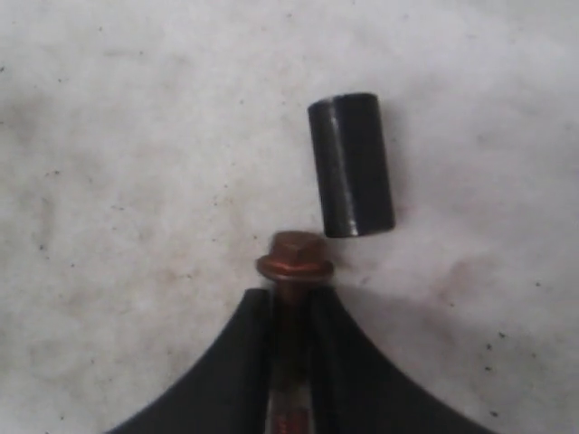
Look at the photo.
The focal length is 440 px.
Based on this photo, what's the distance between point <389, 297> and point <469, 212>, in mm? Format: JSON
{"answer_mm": 30}
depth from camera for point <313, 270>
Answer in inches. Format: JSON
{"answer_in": 4.2}
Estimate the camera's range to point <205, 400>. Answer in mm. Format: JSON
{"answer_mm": 68}
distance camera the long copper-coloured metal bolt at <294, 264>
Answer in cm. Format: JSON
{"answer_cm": 10.4}
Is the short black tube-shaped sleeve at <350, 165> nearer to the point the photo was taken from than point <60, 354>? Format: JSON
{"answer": true}
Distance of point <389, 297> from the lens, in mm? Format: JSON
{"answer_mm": 118}
